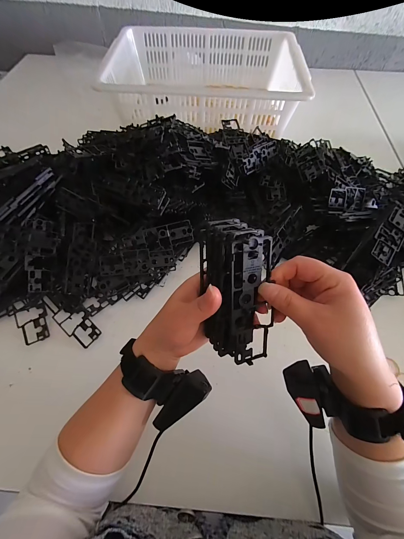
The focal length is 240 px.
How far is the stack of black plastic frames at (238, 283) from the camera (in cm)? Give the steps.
Edge pixels: (235, 219), (237, 364)
True size ≈ 13.2 cm
Apparent size = √((237 − 235)² + (364 − 219)²) = 145 px
Distance from the camera = focal length × true size ÷ apparent size = 240 × 13.2 ÷ 145 = 21.8 cm
